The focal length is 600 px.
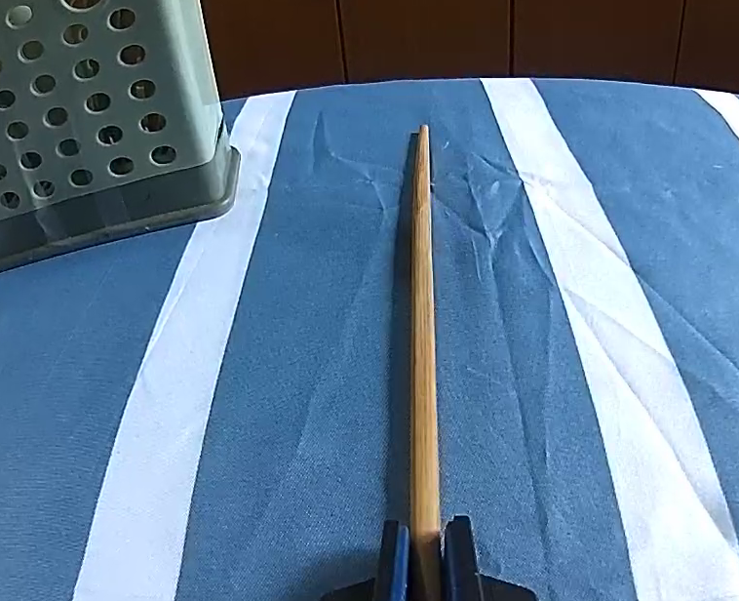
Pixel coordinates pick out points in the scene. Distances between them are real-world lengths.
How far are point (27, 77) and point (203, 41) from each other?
70mm

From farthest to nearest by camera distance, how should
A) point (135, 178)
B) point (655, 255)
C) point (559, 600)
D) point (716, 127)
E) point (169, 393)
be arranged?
point (716, 127)
point (135, 178)
point (655, 255)
point (169, 393)
point (559, 600)

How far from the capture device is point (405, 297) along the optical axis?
18.8 cm

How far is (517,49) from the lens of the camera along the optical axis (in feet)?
4.167

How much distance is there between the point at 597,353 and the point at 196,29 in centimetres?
18.2

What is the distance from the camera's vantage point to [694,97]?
0.305 m

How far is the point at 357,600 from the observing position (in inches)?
3.47

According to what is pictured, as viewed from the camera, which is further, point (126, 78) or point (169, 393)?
point (126, 78)

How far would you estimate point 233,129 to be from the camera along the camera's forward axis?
0.300 metres

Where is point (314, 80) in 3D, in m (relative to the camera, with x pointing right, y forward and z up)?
(-0.133, 1.333, 0.511)

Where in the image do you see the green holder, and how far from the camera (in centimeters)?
(58, 79), 18.9 centimeters

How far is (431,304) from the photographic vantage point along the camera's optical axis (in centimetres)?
17.8

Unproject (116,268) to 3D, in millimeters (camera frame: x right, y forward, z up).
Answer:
(-98, 221, 15)

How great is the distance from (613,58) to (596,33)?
3.04 inches

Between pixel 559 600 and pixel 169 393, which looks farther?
pixel 169 393

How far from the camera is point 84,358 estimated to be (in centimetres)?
18.5

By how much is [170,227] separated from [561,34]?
49.73 inches

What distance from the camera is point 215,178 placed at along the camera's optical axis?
0.766 feet
